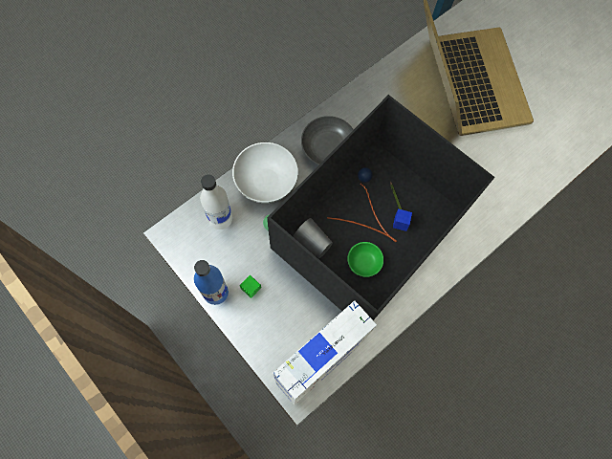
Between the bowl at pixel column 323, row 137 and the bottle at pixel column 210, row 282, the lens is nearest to the bottle.
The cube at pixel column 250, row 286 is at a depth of 137 cm.
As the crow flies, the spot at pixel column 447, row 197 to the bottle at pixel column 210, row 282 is 64 cm.
